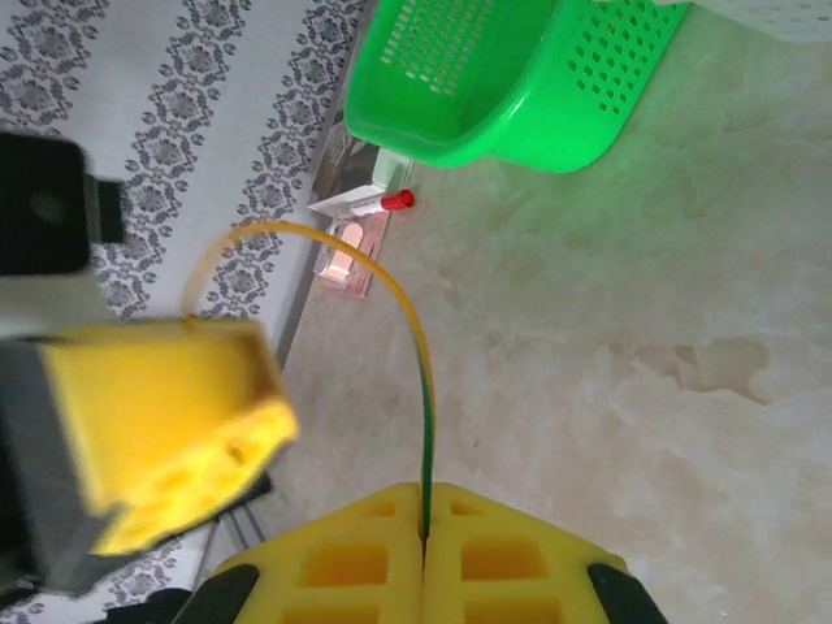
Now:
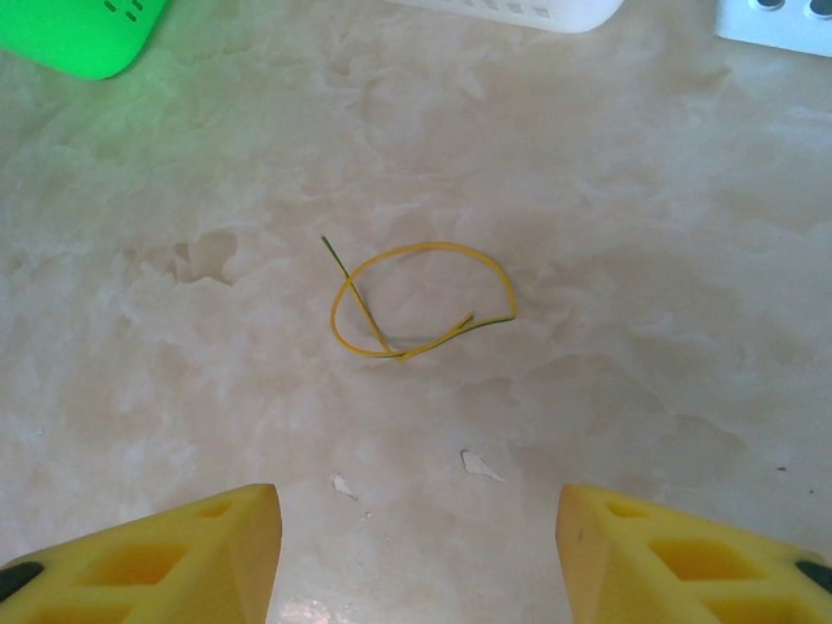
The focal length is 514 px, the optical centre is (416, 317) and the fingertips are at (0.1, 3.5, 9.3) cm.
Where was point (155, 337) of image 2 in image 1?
[656, 444]
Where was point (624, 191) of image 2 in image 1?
out of view
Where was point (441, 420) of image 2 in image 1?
out of view
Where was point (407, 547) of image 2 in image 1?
out of view
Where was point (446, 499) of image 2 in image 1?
out of view
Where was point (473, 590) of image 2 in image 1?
out of view
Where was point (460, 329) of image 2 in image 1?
out of view
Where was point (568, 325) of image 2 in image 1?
out of view
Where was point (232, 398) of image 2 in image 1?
[778, 545]
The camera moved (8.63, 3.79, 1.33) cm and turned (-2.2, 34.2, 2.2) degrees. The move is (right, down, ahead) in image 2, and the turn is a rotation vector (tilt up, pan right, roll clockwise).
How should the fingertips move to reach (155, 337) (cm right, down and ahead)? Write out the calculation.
Same point in image 1: (656, 444)
Lens distortion: small
Corrected for the turn = (656, 444) rotated by (2.2, -34.2, -2.2) degrees = (336, 410)
Parallax in x = 336 − 155 = 181 px
Pixels from centre = 336 − 416 = -80 px
Depth = (focal length × move right − pixels from centre × move ahead) / parallax = (514 × 8.63 − (-80) × 1.33) / 181 = (4435.82 − (-106.4)) / 181 = 4542.22 / 181 = 25.1 cm
Right of the camera ≈ -12.9 cm
Down from the camera ≈ 1.0 cm
From the fingertips = (right, down, depth) − fingertips = (-12.9, 1.0, 25.1) − (0.1, 3.5, 9.3) = (-13.0, -2.5, 15.8) cm
Would closing now pinch that exact spot? no
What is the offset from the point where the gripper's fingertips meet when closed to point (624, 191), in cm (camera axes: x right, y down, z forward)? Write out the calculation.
Same point in image 1: out of view, so can't triangulate
Depth by eye ≈ 17.4 cm
Right of the camera = (x − centre x) × depth / focal length = (624 − 416) × 17.4 / 514 = 7.0 cm
Down from the camera = (y − centre y) × depth / focal length = (191 − 317) × 17.4 / 514 = -4.3 cm
From the fingertips = (right, down, depth) − fingertips = (7.0, -4.3, 17.4) − (0.1, 3.5, 9.3) = (6.9, -7.8, 8.1) cm
Would closing now pinch that exact spot? no
